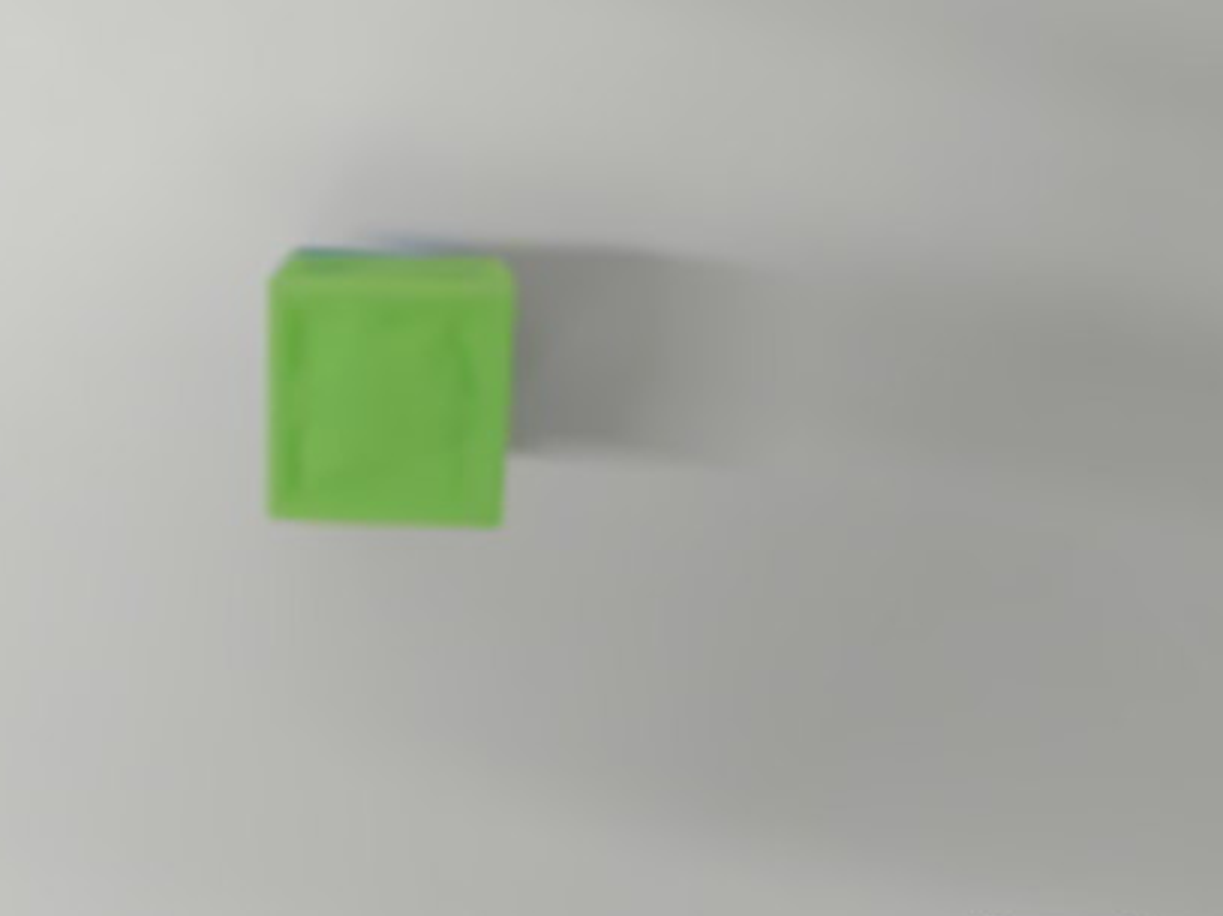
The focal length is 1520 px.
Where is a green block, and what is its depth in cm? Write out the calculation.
Position in the image: (389, 346)
Edges: (271, 388), (509, 388)
Apparent size = 509 - 271 = 238 px
Real size ≈ 5.2 cm
Distance = focal length × real size / apparent size = 1520 × 5.2 / 238 = 33.2 cm
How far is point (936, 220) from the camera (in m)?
0.427
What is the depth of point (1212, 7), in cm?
41.1
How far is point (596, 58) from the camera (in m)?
0.417
